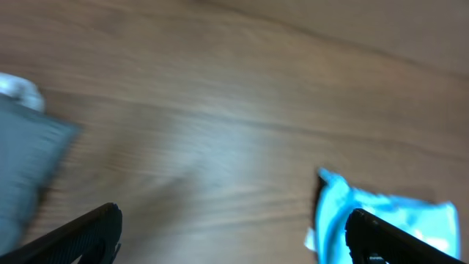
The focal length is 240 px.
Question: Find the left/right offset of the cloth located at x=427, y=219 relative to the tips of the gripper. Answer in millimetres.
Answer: 296 right

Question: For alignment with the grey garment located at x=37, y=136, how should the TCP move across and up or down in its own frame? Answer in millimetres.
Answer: 183 left; 27 down

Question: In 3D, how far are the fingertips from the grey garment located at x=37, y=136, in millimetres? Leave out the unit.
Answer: 222

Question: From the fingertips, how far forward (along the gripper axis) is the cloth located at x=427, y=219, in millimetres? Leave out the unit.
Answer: 196

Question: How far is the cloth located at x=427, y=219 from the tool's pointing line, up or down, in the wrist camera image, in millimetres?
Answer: 207 down

